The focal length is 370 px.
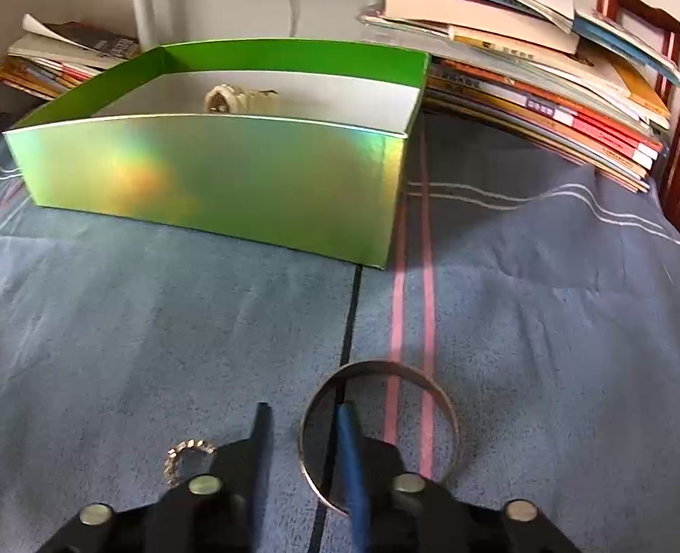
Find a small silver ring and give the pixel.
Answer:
(188,455)

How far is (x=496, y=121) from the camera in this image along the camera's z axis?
31.1 cm

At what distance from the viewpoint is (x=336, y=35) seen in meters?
0.486

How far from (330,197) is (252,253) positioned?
0.056 meters

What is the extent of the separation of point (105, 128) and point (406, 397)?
0.196m

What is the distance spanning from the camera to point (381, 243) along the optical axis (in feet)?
0.569

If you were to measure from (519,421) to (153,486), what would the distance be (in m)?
0.145

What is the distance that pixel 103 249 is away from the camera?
19.1cm

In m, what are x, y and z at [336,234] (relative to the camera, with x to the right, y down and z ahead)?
(-0.001, -0.020, 0.176)

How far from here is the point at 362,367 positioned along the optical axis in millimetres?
146

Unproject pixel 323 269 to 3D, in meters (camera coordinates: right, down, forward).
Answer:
(-0.008, -0.003, 0.185)

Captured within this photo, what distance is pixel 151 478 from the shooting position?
107mm

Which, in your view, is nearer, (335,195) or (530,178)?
(335,195)

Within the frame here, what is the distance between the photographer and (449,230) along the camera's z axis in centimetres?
21.3

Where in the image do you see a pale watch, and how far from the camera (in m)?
[234, 99], 0.266 m

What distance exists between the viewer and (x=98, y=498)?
3.84 inches

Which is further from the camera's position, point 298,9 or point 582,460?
point 298,9

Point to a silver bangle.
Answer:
[438, 395]

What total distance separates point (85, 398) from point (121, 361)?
0.079 feet

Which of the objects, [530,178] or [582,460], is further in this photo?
[530,178]

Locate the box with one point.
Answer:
(229, 186)
